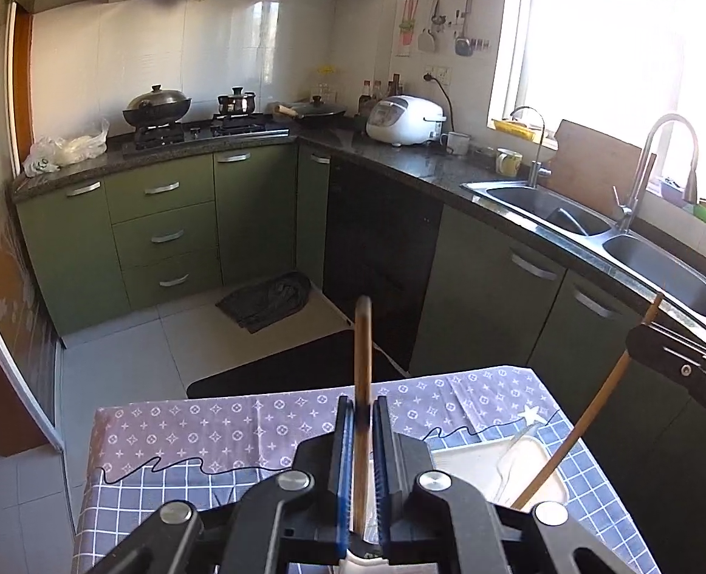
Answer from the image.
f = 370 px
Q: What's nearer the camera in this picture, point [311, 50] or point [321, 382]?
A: point [321, 382]
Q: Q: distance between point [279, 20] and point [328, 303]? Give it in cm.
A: 163 cm
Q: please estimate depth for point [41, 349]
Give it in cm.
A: 109 cm
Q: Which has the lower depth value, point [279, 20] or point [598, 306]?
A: point [598, 306]
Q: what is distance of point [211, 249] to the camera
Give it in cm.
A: 163 cm
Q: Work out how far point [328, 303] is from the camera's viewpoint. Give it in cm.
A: 186 cm
